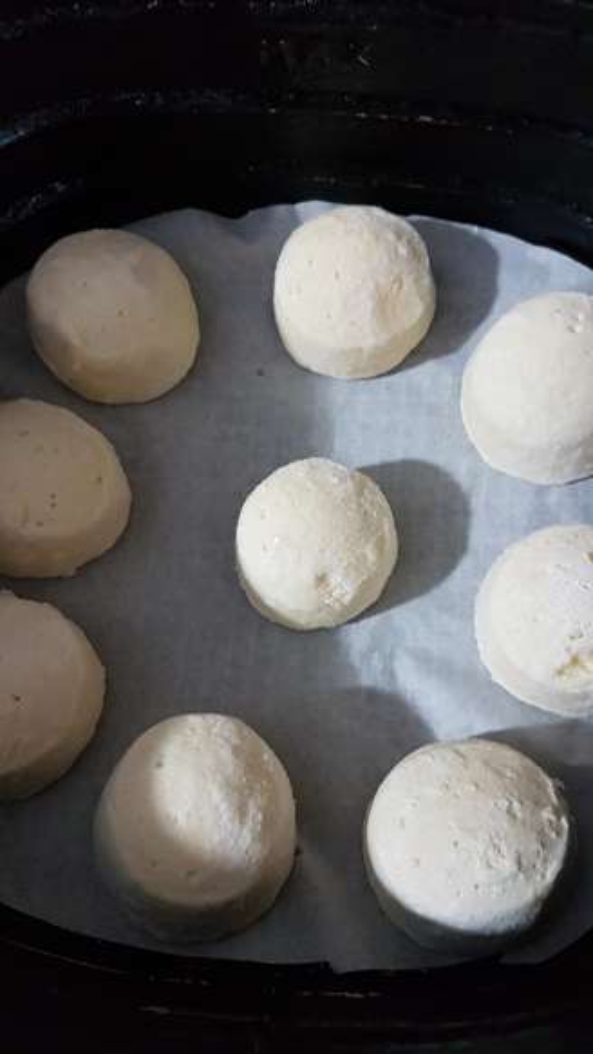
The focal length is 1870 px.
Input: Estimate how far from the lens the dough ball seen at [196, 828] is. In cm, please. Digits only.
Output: 53.4
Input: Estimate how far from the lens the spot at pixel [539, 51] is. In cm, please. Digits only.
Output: 60.1
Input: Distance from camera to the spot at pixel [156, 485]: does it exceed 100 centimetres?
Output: no
